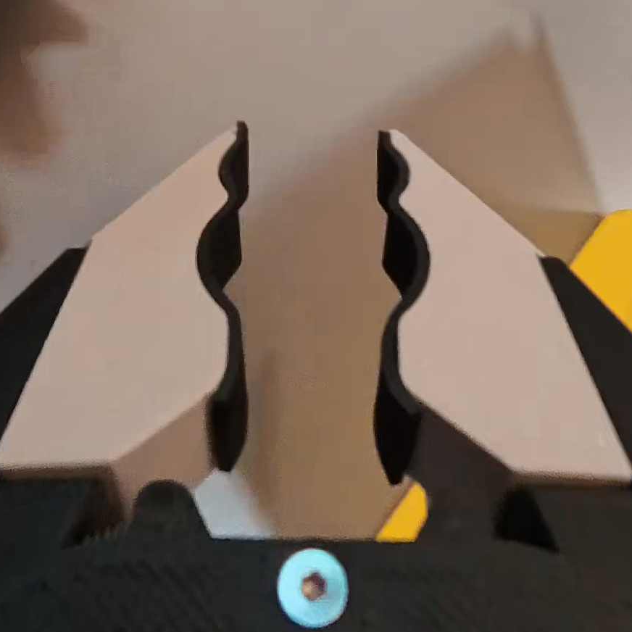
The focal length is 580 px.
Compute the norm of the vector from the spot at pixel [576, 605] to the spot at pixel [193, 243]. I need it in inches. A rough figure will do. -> They're about 3 in apart.
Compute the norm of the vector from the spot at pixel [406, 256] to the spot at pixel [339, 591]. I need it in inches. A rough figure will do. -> They're about 2 in apart.
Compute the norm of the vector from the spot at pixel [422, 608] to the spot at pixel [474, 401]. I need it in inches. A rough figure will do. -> They're about 1 in apart.
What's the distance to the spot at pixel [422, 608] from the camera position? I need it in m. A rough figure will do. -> Roughly 0.06 m from the viewpoint.
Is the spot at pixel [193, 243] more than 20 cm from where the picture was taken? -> Nope.
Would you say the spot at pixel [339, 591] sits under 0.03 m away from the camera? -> Nope.
